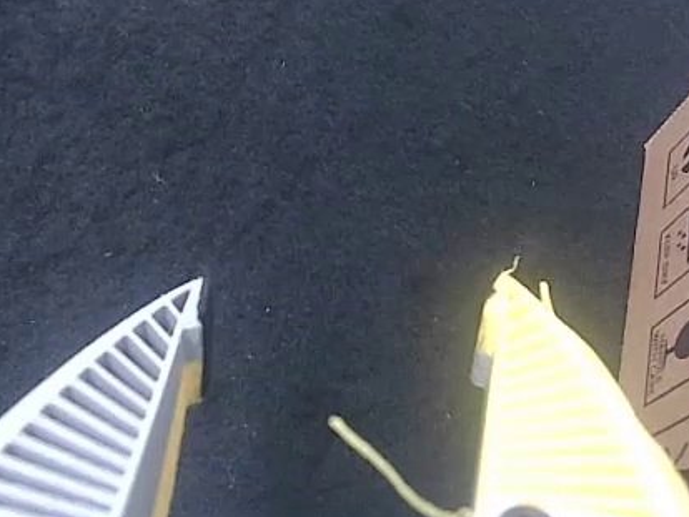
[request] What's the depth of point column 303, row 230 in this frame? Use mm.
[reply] 206
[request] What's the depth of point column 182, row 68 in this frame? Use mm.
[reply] 221
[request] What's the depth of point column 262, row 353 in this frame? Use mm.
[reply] 187
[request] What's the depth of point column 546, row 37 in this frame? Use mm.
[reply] 270
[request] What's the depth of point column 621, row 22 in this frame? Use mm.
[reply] 285
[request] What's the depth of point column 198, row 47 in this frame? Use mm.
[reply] 227
